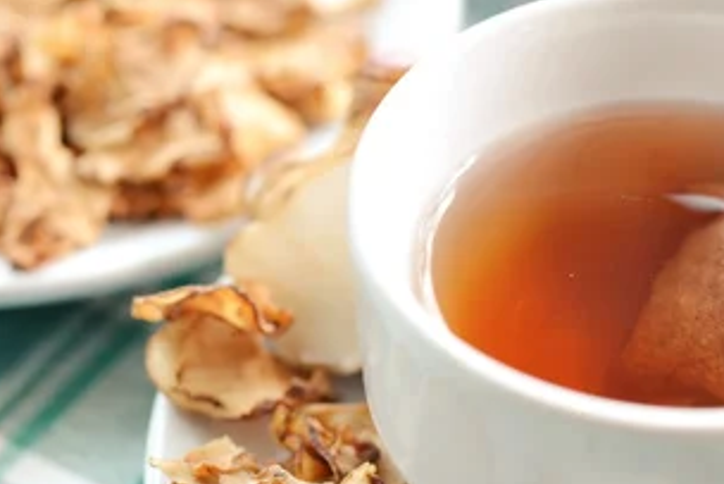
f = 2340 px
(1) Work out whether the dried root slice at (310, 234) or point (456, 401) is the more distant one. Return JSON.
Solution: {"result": "dried root slice at (310, 234)"}
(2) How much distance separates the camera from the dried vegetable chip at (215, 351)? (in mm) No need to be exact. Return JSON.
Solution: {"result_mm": 339}
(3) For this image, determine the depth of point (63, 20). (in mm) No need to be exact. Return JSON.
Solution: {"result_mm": 426}
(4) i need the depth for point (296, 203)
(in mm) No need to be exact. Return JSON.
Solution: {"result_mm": 344}
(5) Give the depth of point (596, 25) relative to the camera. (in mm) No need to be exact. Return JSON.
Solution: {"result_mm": 333}
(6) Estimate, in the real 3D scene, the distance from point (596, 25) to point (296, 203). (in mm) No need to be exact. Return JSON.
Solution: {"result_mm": 51}
